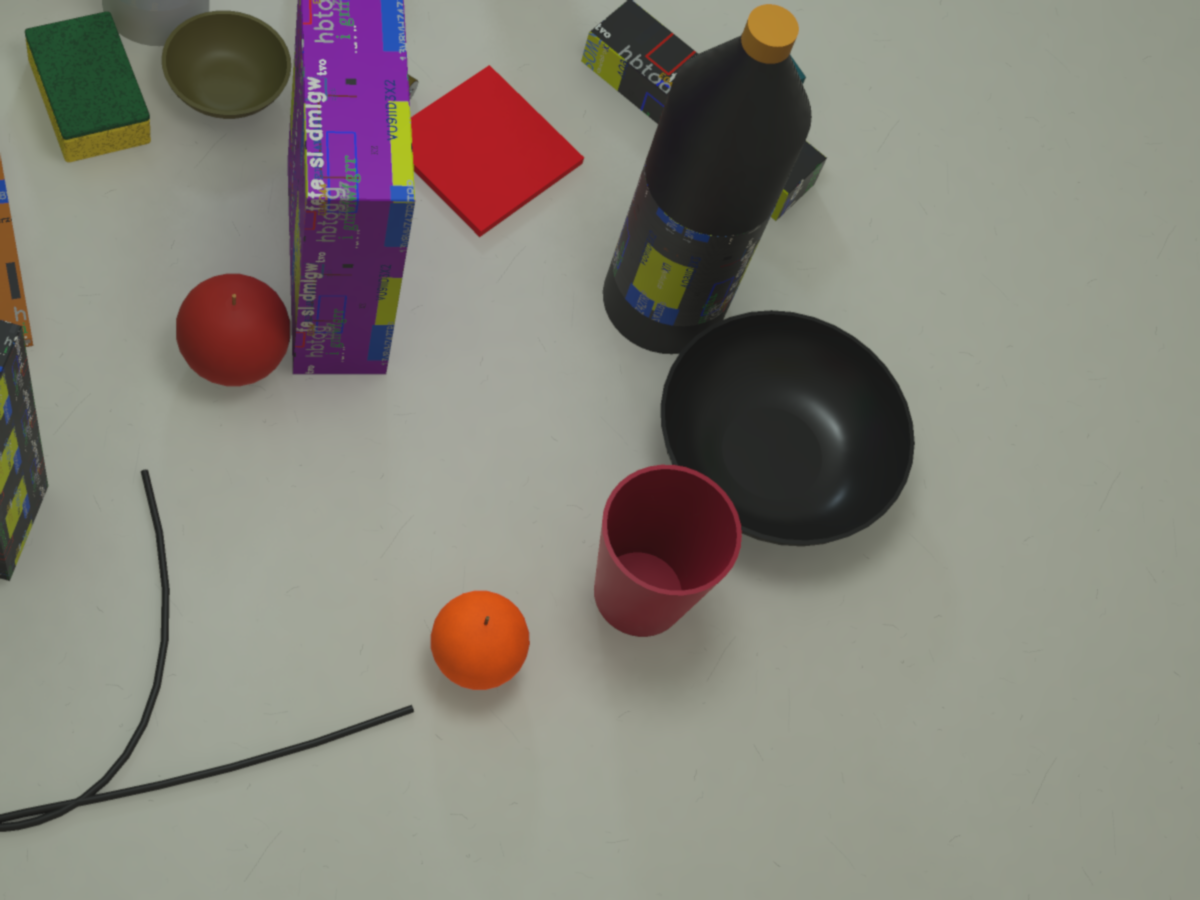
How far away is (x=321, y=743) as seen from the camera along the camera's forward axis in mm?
1236

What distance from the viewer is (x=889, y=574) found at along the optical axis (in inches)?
53.52

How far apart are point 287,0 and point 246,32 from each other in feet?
0.186

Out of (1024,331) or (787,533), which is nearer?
(787,533)

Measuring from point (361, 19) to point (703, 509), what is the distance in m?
0.366

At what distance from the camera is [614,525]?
127.5 cm

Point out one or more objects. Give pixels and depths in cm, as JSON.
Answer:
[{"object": "bowl", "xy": [226, 64], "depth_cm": 144.2}, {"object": "tile", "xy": [488, 150], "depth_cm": 144.3}]

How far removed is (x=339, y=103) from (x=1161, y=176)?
0.687 meters

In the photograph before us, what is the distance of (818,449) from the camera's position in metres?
1.388

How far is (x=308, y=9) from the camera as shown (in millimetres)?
1215

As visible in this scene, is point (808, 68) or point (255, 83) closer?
point (255, 83)

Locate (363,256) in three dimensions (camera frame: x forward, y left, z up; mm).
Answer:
(1219, 143, 117)

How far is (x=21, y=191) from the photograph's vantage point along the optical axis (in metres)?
1.373

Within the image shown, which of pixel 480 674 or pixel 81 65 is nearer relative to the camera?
pixel 480 674

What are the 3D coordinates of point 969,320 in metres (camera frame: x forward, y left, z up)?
(1.461, -0.267, 0.094)

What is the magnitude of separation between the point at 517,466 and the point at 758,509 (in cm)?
16.5

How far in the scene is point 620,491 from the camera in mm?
1239

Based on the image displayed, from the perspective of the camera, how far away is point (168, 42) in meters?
1.412
